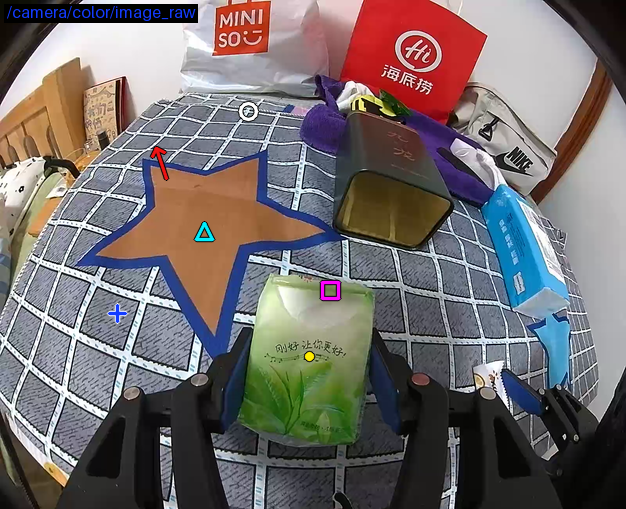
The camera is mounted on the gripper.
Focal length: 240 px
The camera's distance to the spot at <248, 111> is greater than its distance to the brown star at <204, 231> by 4.3 inches.
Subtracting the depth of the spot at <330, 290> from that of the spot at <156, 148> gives 3.4 inches.
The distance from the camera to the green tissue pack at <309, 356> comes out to 3.8 inches.
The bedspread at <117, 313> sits 4.5 inches from the camera.
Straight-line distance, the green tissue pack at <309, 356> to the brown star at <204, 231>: 4.6 inches.
